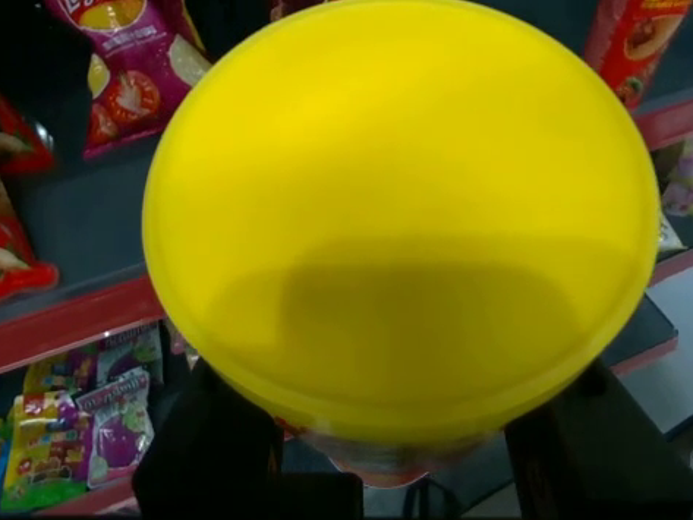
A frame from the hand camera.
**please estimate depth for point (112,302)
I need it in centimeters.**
Relative to the camera, point (112,302) sits at a depth of 35.0 cm.

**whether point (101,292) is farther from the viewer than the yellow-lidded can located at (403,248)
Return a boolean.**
True

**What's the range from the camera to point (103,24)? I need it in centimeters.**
The camera sees point (103,24) at a depth of 41.1 cm.

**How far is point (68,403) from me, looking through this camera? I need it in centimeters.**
Along the camera's viewing axis, point (68,403) is 71.4 cm out.

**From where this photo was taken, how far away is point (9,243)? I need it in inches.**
Point (9,243) appears at a camera distance of 14.0 in.

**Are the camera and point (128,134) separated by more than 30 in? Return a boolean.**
False

